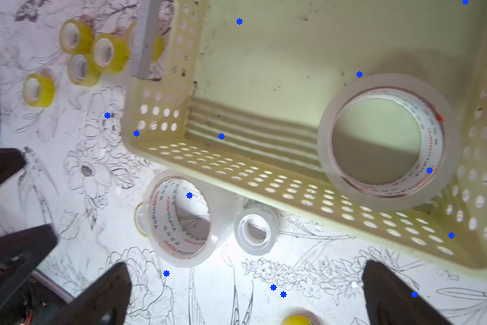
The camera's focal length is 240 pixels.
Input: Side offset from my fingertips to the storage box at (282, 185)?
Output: Just about 0.029 m to the right.
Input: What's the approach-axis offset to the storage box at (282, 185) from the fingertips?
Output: Approx. 0.113 m.
